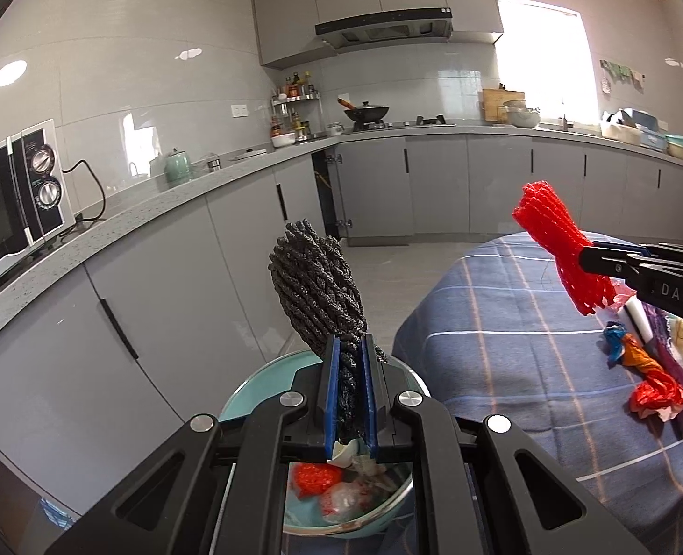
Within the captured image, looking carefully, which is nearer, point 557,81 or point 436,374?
point 436,374

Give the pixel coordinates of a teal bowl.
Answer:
[254, 389]

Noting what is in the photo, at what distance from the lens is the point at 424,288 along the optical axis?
4.837 feet

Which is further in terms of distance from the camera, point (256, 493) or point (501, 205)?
point (501, 205)

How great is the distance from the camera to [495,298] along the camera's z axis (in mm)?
343

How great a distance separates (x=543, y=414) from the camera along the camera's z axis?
183 mm

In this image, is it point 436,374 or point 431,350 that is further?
point 431,350

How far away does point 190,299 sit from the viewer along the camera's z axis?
2.170ft

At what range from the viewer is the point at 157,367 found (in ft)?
1.768

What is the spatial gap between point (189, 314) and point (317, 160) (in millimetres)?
1474

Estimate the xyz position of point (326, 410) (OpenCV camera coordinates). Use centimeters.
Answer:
(-0.4, 3.7, 7.5)

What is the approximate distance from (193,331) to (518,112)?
202.4cm

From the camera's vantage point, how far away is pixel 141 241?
0.508 meters

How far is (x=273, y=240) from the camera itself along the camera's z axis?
1053 millimetres

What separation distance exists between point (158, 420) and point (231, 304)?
41.1 cm

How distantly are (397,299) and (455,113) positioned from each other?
5.140 ft

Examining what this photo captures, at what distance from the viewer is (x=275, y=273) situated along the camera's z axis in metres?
0.157

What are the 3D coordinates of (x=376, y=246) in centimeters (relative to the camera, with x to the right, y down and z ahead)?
(24.3, -21.7, 200.8)
